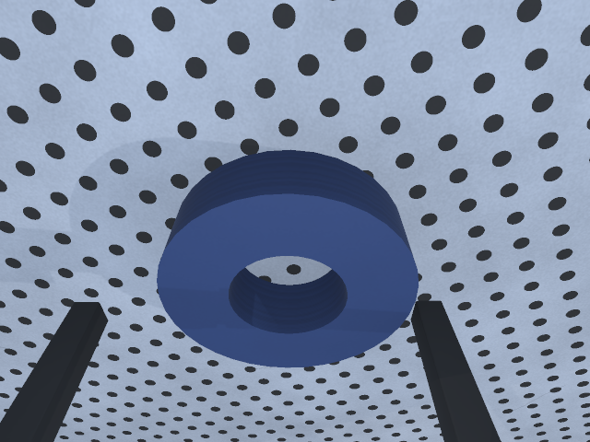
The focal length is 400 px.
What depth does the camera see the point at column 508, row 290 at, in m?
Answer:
0.134
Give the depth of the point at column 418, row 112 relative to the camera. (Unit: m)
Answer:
0.094
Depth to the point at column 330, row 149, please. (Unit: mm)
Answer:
100
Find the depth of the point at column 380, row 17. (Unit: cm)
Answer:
8.1
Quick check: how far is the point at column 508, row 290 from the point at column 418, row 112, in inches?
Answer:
3.0
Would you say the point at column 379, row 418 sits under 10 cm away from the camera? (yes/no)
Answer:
no
